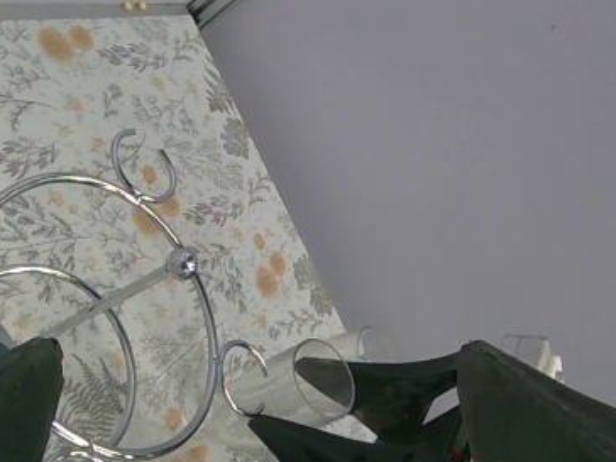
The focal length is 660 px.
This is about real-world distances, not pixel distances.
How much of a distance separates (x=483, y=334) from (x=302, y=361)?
0.49 metres

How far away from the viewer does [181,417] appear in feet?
2.06

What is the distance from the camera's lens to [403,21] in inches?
32.10

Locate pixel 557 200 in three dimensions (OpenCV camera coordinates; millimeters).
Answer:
(289, -35, 783)

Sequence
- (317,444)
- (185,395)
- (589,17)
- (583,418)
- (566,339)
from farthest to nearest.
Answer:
(566,339)
(589,17)
(185,395)
(317,444)
(583,418)

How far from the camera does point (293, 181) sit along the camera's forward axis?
0.94 metres

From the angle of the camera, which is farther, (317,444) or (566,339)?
(566,339)

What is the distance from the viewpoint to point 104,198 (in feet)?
2.15

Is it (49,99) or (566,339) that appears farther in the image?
(566,339)

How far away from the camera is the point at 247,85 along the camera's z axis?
93.5 centimetres

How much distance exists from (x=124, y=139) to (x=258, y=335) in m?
0.27

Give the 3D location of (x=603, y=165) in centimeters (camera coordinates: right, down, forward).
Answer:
(32.7, -7.3, 75.1)

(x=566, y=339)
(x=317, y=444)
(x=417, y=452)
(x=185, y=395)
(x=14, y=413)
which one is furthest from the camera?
(x=566, y=339)

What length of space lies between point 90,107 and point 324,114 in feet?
1.07

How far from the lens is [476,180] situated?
32.34 inches

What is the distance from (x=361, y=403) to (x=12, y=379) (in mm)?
354

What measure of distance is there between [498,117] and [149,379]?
0.50 meters

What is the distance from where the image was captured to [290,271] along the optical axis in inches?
33.68

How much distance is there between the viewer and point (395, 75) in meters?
0.84

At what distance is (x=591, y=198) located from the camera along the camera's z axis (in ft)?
2.51

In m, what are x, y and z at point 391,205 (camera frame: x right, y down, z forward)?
(0.109, -0.033, 0.882)

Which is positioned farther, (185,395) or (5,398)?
(185,395)

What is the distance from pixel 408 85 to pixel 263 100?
0.21 metres
